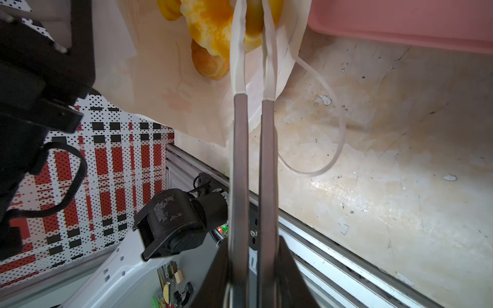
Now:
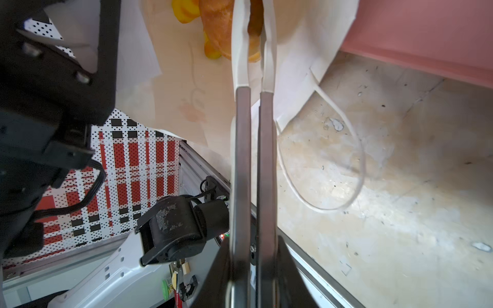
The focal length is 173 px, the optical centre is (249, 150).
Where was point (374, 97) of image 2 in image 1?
[355, 71]
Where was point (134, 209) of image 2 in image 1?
[119, 219]
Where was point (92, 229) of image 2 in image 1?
[71, 246]
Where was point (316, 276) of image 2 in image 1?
[317, 243]
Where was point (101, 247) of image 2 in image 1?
[82, 264]
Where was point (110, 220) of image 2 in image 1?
[92, 233]
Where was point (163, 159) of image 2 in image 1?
[149, 163]
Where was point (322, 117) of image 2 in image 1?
[311, 96]
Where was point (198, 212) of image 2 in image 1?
[195, 204]
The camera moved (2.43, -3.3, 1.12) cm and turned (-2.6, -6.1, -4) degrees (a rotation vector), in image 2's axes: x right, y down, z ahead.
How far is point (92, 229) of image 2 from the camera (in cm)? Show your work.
Same point in image 1: (71, 246)
Lens distortion: small, but non-square pixels can throw off triangulation
Depth ≈ 49.1 cm
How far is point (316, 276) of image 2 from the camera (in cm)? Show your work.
Same point in image 1: (317, 243)
Lens distortion: small, but non-square pixels can throw off triangulation
Depth ≈ 21.3 cm
